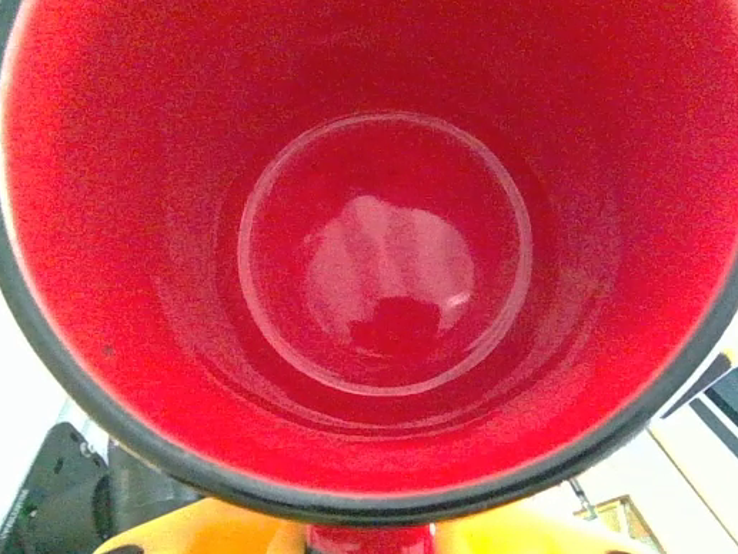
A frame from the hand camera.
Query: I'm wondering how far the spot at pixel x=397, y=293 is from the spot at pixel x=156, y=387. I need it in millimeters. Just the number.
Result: 77
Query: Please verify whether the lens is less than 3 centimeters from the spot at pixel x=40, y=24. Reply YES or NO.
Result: NO
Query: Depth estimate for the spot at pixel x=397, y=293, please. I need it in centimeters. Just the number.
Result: 13
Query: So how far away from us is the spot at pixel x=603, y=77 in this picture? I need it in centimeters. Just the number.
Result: 8
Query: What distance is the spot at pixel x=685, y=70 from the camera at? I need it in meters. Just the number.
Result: 0.07
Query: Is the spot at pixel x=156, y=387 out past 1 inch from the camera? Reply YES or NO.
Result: YES
